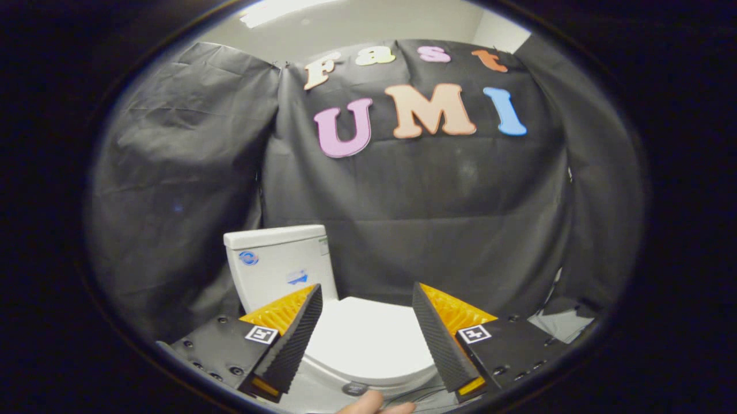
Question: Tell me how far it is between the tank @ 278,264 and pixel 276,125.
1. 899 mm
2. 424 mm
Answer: 1.

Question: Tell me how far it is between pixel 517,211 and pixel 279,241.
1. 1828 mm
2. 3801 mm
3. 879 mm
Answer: 3.

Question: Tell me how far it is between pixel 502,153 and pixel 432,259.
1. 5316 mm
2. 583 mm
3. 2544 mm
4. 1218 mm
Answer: 2.

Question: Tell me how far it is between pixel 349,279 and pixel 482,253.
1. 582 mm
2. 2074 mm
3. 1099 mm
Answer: 1.

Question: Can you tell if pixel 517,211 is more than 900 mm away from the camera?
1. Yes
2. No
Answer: 2.

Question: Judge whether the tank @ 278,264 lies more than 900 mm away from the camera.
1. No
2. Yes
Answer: 1.

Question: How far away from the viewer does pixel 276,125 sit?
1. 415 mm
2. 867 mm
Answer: 2.

